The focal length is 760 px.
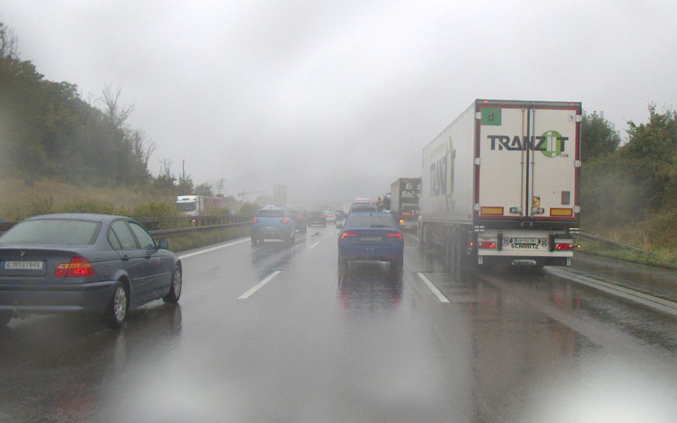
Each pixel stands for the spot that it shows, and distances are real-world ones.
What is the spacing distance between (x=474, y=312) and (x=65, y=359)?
436 inches

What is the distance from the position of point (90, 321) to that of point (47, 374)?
0.72 metres

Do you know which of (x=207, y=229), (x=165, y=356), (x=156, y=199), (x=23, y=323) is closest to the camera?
(x=165, y=356)

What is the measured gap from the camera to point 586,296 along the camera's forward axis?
1776 cm

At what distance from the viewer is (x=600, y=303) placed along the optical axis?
17.5 meters

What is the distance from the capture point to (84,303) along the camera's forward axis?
8913mm

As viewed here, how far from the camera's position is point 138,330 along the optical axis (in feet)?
32.1

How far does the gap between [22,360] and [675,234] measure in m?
27.3

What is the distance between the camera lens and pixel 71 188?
8975mm

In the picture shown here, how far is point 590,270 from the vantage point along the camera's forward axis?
58.1 ft

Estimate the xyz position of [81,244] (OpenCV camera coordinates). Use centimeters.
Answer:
(-293, 36, 891)

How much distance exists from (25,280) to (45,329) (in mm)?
574

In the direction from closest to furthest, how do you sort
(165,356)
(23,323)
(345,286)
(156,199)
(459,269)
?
(165,356)
(23,323)
(459,269)
(345,286)
(156,199)

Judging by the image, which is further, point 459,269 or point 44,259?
point 459,269

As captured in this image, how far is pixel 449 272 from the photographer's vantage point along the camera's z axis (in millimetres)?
18066

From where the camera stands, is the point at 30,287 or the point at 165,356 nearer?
the point at 165,356

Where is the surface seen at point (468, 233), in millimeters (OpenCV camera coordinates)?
(3094, 503, 18017)

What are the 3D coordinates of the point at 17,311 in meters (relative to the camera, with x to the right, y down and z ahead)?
(-3.61, 1.07, 8.82)

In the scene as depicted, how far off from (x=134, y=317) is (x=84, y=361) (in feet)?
2.31

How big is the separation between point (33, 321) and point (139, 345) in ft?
3.89

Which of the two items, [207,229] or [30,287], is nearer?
[30,287]

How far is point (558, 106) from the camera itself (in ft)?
58.8

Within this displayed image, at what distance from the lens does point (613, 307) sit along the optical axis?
57.4 ft
